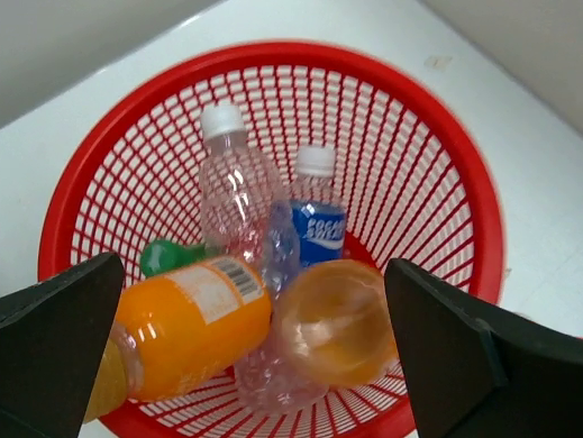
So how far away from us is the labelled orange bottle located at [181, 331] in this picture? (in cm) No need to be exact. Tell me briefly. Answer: The labelled orange bottle located at [181, 331] has a depth from the camera of 22 centimetres.
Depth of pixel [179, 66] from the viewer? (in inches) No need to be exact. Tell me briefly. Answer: The depth of pixel [179, 66] is 12 inches.
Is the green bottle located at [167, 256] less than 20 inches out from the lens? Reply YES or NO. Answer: YES
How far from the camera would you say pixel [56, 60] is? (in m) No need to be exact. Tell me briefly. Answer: In camera coordinates, pixel [56, 60] has a depth of 0.57 metres.
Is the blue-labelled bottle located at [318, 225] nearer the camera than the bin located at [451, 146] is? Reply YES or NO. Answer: NO
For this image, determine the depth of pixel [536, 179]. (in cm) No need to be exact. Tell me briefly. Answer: Pixel [536, 179] is at a depth of 47 centimetres.
